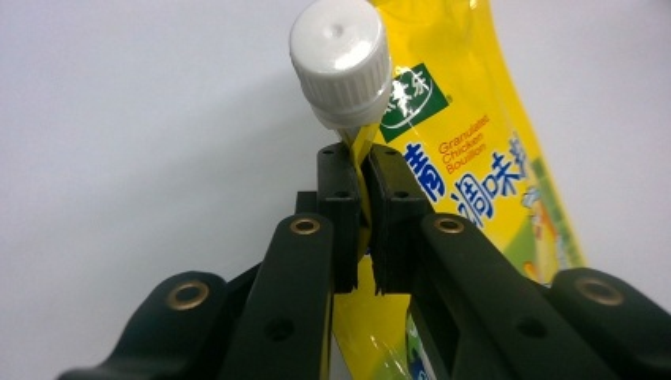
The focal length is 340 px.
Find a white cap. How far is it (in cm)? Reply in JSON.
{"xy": [341, 59], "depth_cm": 8.0}
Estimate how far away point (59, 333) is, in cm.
14.7
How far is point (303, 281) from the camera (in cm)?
6.2
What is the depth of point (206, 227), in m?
0.173
